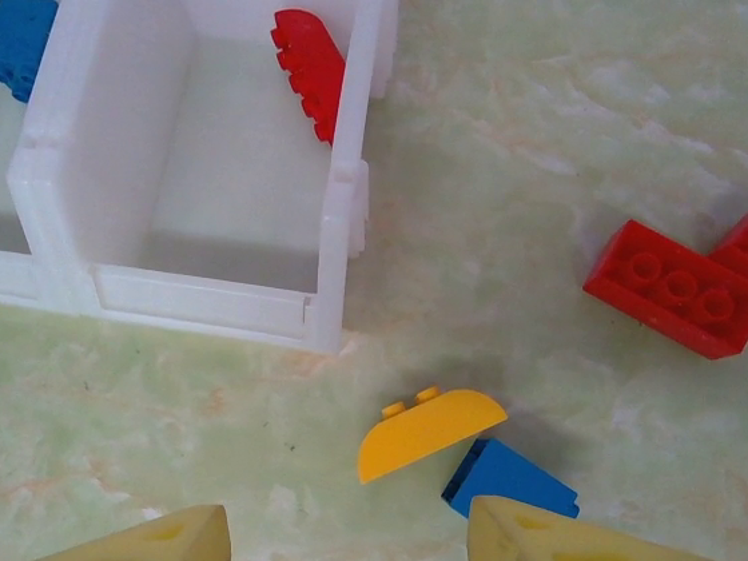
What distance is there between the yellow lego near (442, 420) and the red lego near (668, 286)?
11.7 centimetres or so.
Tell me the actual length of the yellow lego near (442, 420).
Roughly 5.6 centimetres.
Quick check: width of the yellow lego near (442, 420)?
Something like 1.9 centimetres.
